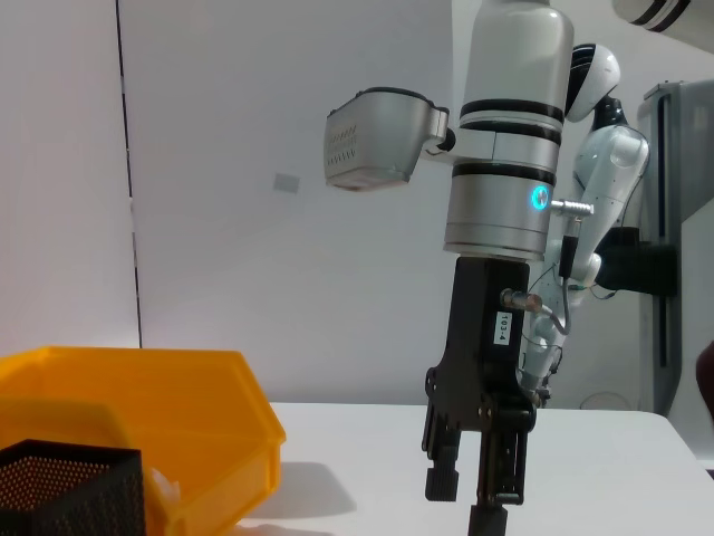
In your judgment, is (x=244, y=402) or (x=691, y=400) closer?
(x=244, y=402)

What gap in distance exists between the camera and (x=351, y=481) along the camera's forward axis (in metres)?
0.56

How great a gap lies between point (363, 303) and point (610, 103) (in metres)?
1.40

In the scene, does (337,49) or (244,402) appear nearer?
(244,402)

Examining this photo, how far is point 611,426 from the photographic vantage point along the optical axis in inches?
26.37

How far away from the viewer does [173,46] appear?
2.708 ft

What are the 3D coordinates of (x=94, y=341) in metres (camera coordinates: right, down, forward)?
(-0.286, 0.079, 0.767)

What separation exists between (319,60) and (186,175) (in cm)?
21.3

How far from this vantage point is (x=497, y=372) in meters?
0.37

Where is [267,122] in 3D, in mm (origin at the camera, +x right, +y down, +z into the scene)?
(-98, -178, 814)

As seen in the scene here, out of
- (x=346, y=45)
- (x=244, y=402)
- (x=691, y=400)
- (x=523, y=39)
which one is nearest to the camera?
(x=523, y=39)

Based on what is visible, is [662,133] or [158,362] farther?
[662,133]

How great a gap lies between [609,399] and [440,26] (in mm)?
2003

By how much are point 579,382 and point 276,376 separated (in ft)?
6.17

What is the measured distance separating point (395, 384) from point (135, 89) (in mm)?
478

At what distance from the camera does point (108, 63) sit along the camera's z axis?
80.9cm

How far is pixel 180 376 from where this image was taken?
51.2 cm

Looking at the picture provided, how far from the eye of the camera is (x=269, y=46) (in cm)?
80.6

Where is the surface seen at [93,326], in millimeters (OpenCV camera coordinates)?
(-286, 62, 765)

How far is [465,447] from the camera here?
2.051 ft

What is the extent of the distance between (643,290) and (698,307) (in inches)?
5.58

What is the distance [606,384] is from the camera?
2440mm

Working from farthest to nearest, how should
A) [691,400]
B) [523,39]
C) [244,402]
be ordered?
[691,400] → [244,402] → [523,39]
